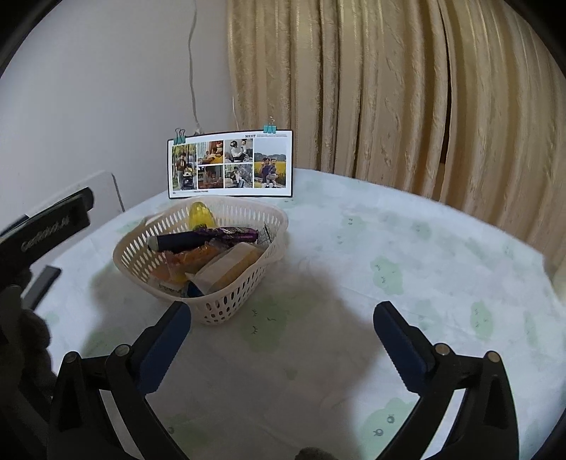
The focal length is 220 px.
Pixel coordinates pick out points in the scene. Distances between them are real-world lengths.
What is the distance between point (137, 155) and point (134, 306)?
82.1 centimetres

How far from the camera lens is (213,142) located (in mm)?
421

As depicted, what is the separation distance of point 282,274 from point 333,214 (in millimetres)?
177

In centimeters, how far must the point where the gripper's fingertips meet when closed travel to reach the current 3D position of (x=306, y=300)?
10.5

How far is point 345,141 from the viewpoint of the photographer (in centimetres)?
78.5

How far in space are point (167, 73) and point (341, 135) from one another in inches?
33.02

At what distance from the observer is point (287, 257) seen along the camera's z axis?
0.945 ft

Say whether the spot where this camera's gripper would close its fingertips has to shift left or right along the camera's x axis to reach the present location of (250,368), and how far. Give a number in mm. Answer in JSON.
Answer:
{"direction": "left", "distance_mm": 28}

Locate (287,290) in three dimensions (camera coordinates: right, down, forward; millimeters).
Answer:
(7, 56, 241)

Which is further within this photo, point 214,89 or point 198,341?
point 214,89

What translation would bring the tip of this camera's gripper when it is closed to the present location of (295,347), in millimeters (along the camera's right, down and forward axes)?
(12, 60, 51)

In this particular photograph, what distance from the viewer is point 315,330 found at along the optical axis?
0.640ft

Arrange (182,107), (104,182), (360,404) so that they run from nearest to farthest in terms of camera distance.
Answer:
(360,404)
(104,182)
(182,107)

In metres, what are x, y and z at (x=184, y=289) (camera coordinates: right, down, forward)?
(-0.090, 0.046, 0.185)

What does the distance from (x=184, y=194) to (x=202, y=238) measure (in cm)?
30.8

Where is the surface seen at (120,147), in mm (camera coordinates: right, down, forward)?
(-665, -383, 657)

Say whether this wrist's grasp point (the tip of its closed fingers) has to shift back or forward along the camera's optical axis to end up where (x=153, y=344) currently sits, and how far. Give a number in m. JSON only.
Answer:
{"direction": "back", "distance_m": 0.064}

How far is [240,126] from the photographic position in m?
1.07

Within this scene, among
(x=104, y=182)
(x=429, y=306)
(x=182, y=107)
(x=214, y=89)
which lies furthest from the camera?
(x=214, y=89)

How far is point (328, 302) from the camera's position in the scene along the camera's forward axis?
22.5 cm

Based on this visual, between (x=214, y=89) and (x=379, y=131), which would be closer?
(x=379, y=131)

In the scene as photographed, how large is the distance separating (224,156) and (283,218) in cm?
28.2

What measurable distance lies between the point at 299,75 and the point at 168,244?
89.7cm

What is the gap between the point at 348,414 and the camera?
0.12 metres

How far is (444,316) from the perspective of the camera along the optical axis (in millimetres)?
190

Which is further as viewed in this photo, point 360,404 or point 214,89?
point 214,89

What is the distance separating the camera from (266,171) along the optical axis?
0.43 meters
